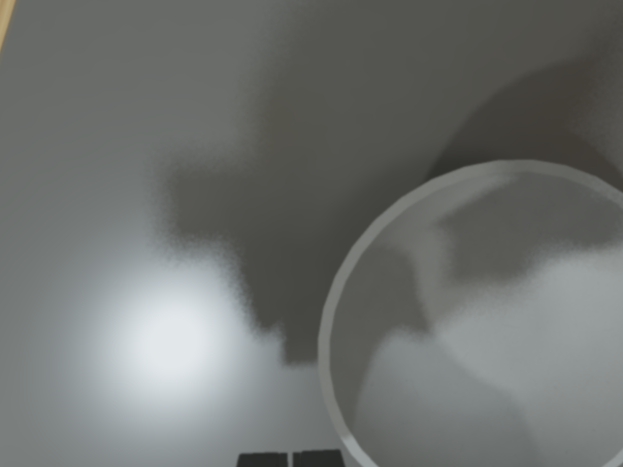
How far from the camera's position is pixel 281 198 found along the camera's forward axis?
0.170m

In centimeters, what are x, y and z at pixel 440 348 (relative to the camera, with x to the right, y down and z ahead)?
(4.0, 3.5, 17.8)

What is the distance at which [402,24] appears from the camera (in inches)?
6.43

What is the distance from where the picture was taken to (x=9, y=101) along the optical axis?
16.0 cm

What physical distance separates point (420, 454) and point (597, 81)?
121 millimetres

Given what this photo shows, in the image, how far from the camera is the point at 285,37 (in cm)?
16.2

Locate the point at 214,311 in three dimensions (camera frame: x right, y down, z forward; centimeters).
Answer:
(-2.9, 2.4, 17.5)

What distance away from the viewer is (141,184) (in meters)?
0.166

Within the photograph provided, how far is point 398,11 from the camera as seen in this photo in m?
0.163

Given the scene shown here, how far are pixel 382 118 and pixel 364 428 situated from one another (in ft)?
0.290

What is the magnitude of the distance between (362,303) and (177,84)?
3.18 inches

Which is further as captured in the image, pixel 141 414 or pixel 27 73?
pixel 141 414

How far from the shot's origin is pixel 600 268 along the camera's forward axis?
0.551ft

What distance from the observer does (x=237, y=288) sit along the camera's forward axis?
0.174 metres

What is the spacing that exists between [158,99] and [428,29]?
0.079 metres
